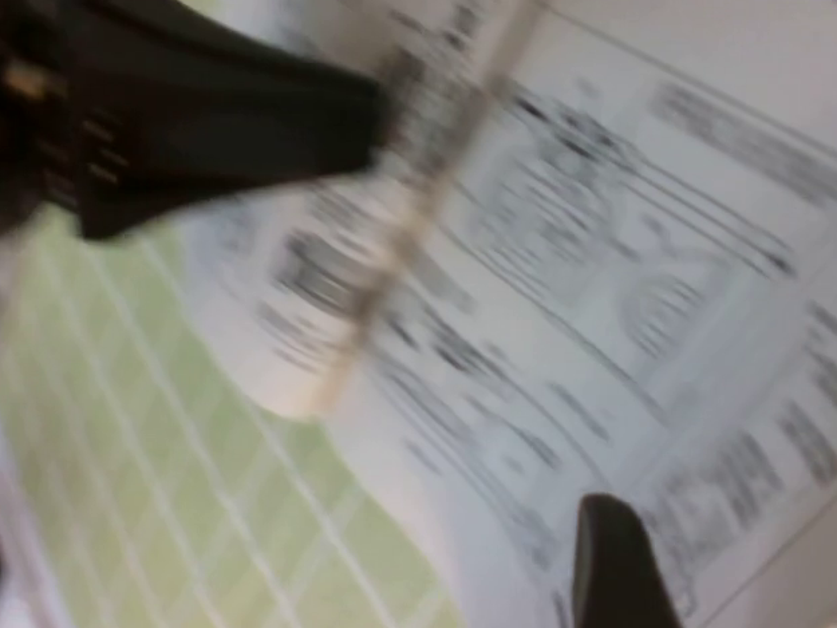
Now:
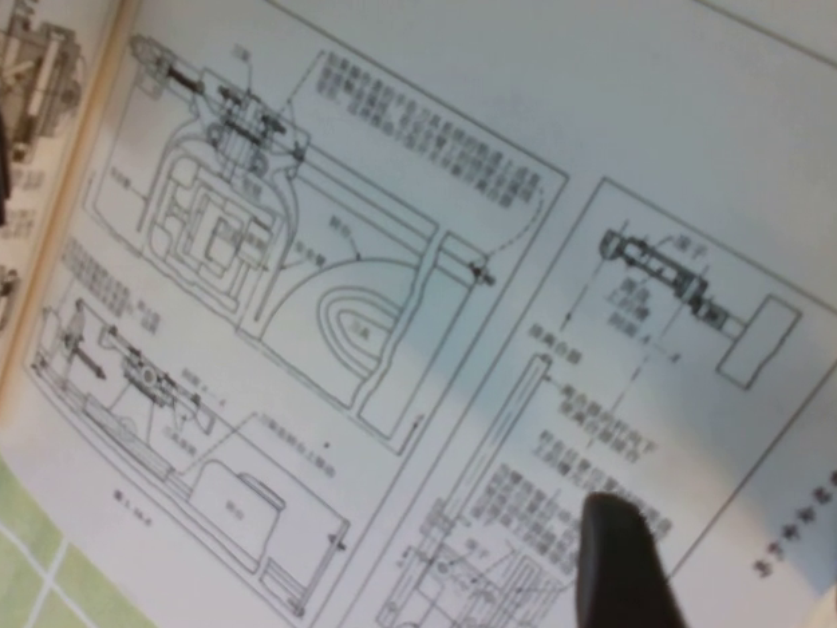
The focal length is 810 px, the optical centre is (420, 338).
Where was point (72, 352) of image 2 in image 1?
[390, 326]
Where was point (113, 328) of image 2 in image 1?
[429, 308]
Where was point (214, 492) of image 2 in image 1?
[498, 448]
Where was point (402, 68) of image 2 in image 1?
[730, 95]
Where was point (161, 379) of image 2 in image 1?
[467, 351]
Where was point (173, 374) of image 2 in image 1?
[479, 347]
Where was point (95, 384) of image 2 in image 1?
[407, 354]
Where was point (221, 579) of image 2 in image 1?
[492, 528]
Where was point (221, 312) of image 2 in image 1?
[530, 295]
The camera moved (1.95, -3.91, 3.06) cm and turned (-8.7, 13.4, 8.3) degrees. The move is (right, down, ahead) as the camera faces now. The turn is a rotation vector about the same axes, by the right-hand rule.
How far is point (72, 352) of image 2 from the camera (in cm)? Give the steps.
Match in image 1: (390, 326)
Lens distortion: small
Without the rotation = (390, 326) rotated by (8.7, -13.4, -8.3) degrees = (183, 218)
Shift in y = 218 - 352 = -134 px
Pixels from centre = 218 - 338 = -120 px
Depth = (focal length * move down - pixels from centre * move ahead) / shift = (810 * (-3.91) - (-120) * 3.06) / (-134) = (-3167.1 - (-367.2)) / (-134) = -2799.9 / (-134) = 20.9 cm
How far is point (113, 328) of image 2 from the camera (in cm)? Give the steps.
Match in image 1: (429, 308)
Lens distortion: small
Without the rotation = (429, 308) rotated by (8.7, -13.4, -8.3) degrees = (221, 194)
Shift in y = 194 - 328 = -134 px
Pixels from centre = 194 - 338 = -144 px
Depth = (focal length * move down - pixels from centre * move ahead) / shift = (810 * (-3.91) - (-144) * 3.06) / (-134) = (-3167.1 - (-440.64)) / (-134) = -2726.46 / (-134) = 20.3 cm
